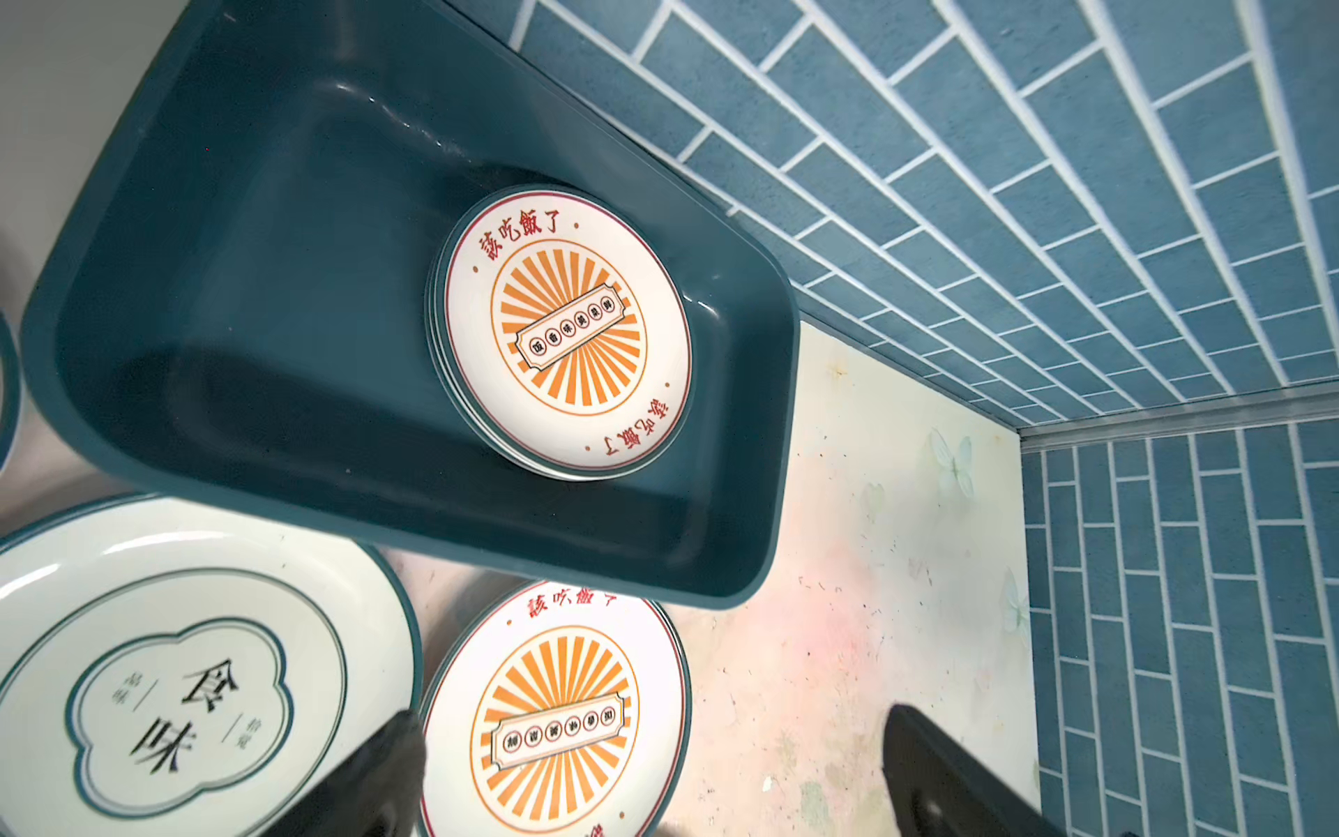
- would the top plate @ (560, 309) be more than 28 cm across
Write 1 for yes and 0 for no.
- 0
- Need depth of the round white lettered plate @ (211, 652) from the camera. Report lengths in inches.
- The camera is 8.6 in from the round white lettered plate @ (211, 652).
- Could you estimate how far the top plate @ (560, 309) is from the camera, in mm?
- Maybe 303 mm.
